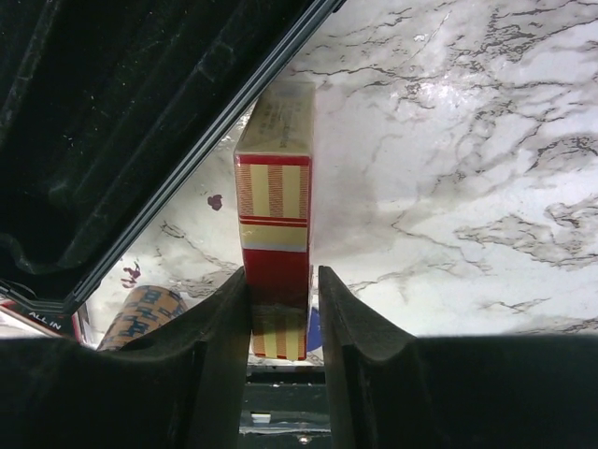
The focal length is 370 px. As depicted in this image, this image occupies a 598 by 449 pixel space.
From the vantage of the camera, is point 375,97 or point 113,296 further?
point 113,296

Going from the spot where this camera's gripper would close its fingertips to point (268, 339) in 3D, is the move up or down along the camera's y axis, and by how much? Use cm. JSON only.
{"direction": "down", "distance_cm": 2.3}

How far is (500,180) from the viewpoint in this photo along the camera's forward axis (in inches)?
6.43

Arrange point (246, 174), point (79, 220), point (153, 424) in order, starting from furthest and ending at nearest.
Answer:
1. point (79, 220)
2. point (246, 174)
3. point (153, 424)

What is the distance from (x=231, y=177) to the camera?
17.4cm

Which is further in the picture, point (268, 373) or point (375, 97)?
point (268, 373)

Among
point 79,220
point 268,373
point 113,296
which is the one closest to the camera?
point 79,220

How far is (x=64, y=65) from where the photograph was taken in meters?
0.13

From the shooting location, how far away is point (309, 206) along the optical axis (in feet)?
0.34

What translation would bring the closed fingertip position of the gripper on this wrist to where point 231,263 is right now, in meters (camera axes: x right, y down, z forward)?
(-0.034, 0.001, 0.059)

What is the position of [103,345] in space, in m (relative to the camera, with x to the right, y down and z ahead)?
(-0.108, 0.064, 0.196)

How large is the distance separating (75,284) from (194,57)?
0.363ft

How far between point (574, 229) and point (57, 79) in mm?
231

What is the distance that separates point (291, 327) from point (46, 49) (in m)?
0.13

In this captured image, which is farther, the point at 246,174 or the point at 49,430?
the point at 246,174

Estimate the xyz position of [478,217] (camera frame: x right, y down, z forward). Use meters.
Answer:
(0.085, -0.005, 0.176)

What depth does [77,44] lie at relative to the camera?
0.12 metres

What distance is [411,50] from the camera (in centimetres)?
13.5

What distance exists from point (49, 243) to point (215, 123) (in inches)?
4.55

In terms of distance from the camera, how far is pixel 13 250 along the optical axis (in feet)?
0.52

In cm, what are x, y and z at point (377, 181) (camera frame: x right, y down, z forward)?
(3.5, -2.1, 16.9)

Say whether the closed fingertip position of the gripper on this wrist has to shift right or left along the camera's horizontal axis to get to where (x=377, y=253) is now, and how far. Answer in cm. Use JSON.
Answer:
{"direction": "right", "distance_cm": 4.6}

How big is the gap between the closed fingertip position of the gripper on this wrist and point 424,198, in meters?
0.07

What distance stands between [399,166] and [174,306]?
15.5cm

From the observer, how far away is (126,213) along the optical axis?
141 millimetres

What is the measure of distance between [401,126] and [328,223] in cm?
5.9

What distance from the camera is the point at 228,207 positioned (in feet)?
0.61
